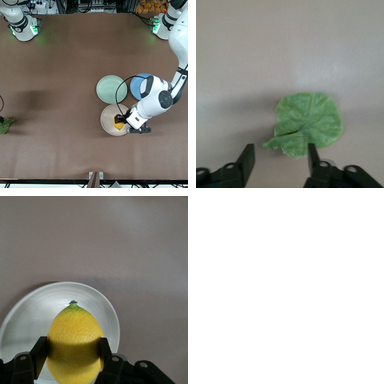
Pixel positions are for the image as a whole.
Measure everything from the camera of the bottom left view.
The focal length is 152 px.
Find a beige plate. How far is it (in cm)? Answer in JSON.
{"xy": [22, 321], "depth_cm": 22.6}
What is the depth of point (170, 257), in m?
0.343
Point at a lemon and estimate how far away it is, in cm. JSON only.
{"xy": [74, 347], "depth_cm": 13.1}
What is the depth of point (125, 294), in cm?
30.3
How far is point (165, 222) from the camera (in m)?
0.329
